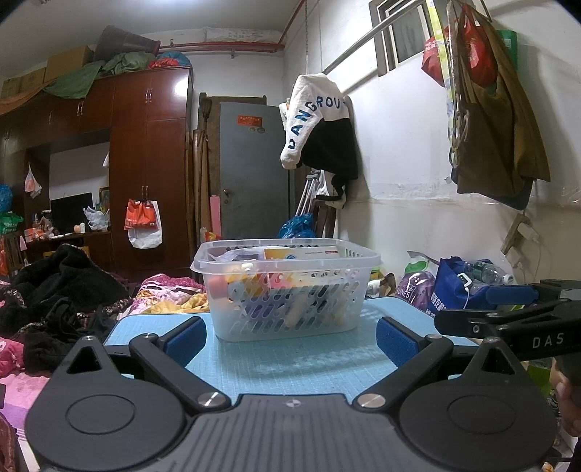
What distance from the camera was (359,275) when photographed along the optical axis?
1.349 ft

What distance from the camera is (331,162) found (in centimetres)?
145.7

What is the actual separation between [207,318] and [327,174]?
51.55 inches

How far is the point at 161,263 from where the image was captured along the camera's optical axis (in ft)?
7.911

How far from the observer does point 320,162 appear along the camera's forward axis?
1.458 metres

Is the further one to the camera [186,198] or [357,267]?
[186,198]

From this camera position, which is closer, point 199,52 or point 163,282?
point 163,282

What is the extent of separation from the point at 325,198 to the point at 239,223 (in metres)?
1.403

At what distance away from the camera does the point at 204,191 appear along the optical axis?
2738mm

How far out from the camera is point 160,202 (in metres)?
2.309

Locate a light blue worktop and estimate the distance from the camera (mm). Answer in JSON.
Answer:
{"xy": [291, 359], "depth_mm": 360}

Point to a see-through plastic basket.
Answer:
[287,291]

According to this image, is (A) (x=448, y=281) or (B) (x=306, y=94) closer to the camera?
(A) (x=448, y=281)

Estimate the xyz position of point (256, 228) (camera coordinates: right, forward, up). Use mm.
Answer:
(-368, 2950, 323)

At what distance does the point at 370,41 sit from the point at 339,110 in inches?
20.57

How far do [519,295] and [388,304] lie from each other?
0.368 metres

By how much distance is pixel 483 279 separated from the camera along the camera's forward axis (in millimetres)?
699

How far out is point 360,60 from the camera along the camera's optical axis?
1.304 m

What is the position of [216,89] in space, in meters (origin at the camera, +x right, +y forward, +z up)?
(-0.890, 2.701, 2.023)
